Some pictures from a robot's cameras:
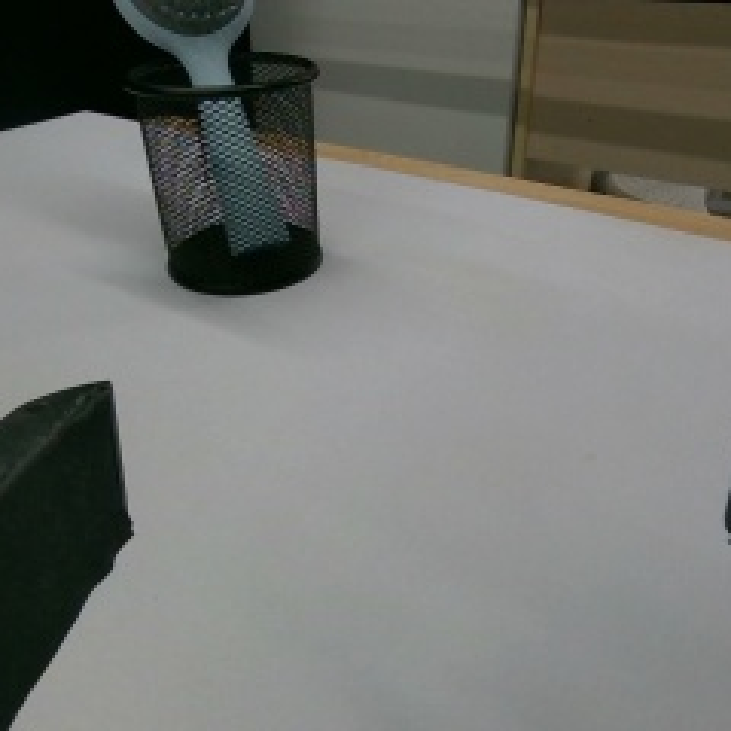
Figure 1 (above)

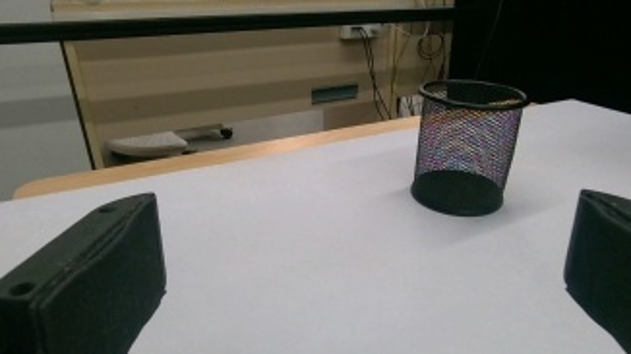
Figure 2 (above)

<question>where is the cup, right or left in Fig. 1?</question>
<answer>Left.</answer>
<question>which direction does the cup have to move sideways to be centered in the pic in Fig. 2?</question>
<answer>Left.</answer>
